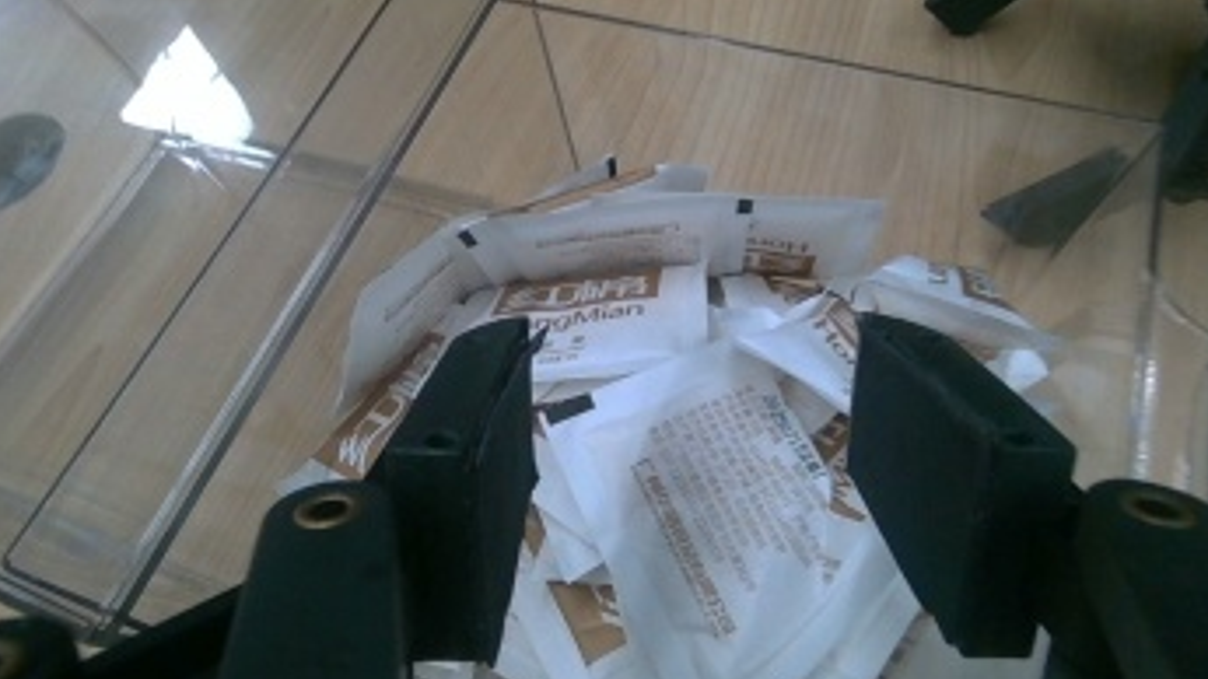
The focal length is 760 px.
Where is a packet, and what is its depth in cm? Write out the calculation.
Location: (702, 481)
Endpoints: (622, 383), (809, 670)
Apparent size = √((809 − 622)² + (670 − 383)²) = 343 px
Actual size ≈ 6.2 cm
Distance = focal length × actual size ÷ apparent size = 760 × 6.2 ÷ 343 = 13.7 cm
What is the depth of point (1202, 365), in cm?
12.6
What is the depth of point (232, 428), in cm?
12.0
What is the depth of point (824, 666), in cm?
13.0
